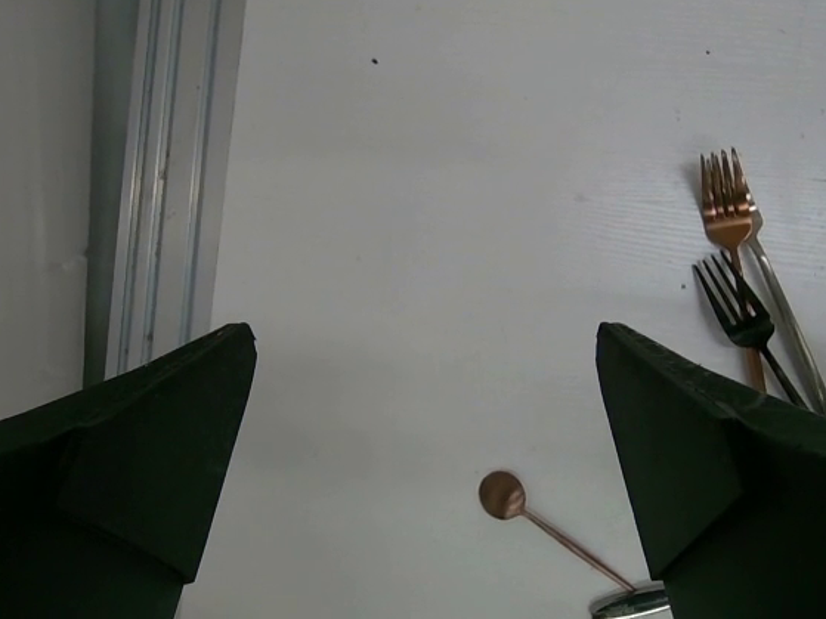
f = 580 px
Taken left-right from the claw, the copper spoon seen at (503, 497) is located 4.6 centimeters to the right.
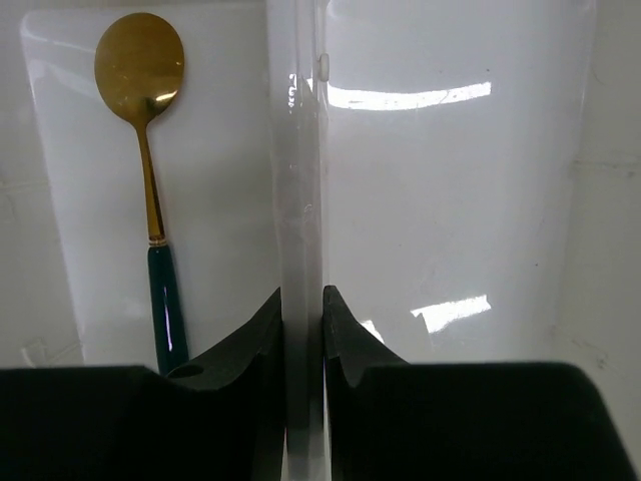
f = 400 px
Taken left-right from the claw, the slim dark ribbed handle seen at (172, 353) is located 6.8 centimeters to the left.
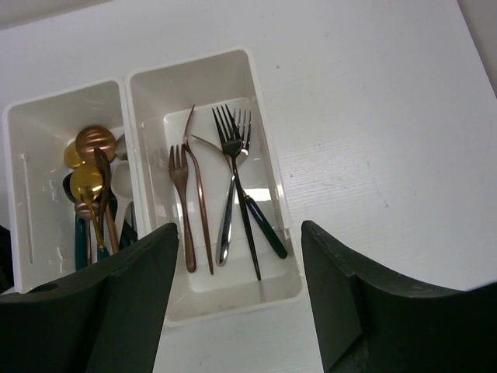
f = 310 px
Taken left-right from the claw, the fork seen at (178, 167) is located 8.6 centimeters to the left.
